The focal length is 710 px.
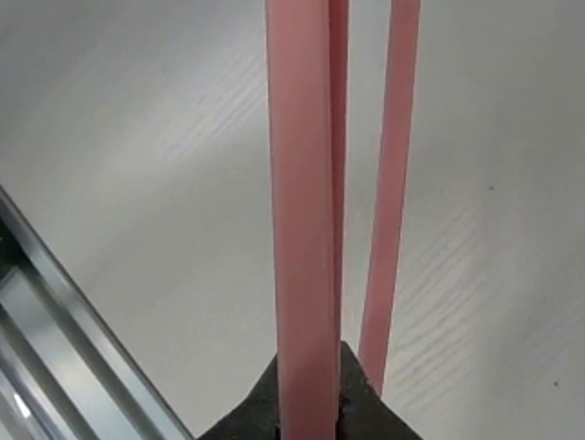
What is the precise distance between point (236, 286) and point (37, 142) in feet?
0.462

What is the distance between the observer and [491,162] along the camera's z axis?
0.302 meters

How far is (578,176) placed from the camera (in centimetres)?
28.9

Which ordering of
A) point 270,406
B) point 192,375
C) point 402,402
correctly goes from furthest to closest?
point 192,375
point 402,402
point 270,406

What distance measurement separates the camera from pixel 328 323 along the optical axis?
0.279 feet

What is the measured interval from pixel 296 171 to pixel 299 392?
0.028m

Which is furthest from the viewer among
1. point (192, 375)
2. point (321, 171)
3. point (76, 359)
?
point (76, 359)

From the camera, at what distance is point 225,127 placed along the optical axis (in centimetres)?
35.0

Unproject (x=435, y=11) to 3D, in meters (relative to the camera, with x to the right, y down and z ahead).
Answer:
(0.064, -0.092, 0.316)

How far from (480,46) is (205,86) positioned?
0.133 meters

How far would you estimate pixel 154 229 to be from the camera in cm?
36.0

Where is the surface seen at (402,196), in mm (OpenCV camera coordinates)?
(49, -10, 315)

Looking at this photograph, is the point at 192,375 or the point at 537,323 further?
the point at 192,375

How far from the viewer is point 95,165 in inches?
14.76

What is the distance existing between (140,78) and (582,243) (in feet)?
0.749

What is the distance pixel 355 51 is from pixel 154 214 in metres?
0.127

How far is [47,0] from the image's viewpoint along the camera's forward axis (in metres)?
0.394

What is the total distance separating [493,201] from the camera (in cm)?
30.1

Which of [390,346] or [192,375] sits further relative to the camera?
[192,375]

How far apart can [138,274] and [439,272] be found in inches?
5.96

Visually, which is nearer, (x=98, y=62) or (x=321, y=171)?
(x=321, y=171)

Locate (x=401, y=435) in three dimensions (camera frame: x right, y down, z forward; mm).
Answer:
(15, 29, 93)

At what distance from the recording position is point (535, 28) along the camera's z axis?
0.300 m
